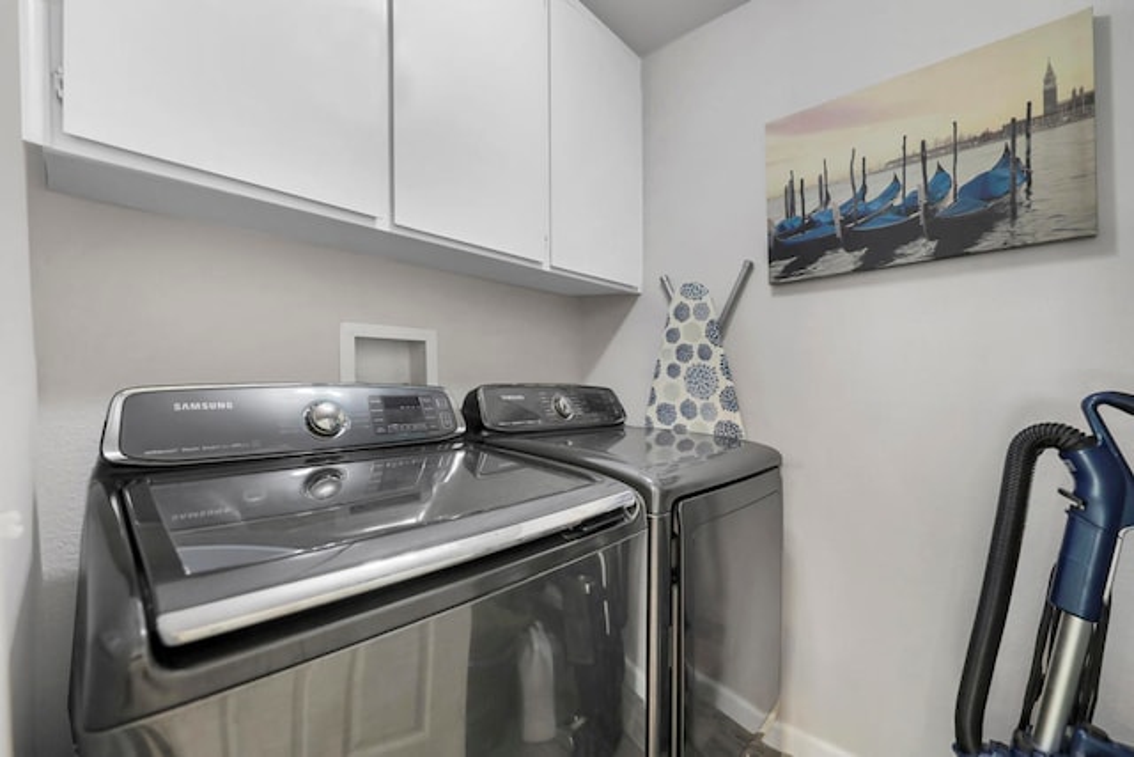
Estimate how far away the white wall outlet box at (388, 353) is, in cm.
139.0
